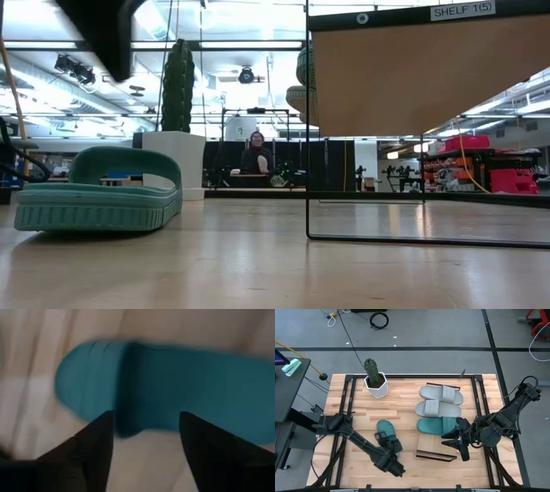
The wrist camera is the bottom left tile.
In a straight line, how far is the slide @ (208, 391) from the fingertips? (in cm) 10.8
